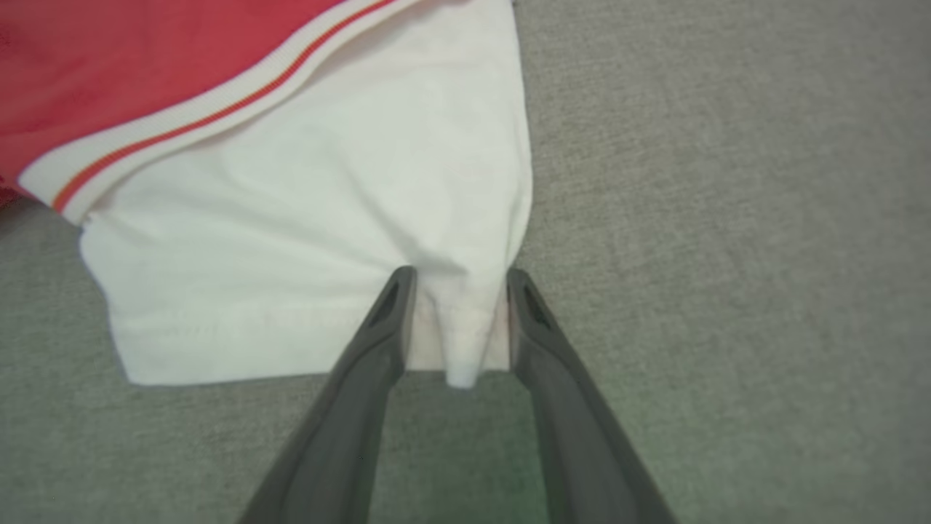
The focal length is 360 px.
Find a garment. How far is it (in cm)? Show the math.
Position in the image: (253, 215)
Opposite edges: (274, 48), (274, 375)
Size in the image = 375 - 48 = 327 px
Real size ≈ 10.1 cm
Distance = focal length × real size / size in the image = 360 × 10.1 / 327 = 11.1 cm
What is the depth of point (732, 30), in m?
0.115
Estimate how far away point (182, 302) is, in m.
0.100
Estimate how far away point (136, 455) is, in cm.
9.0
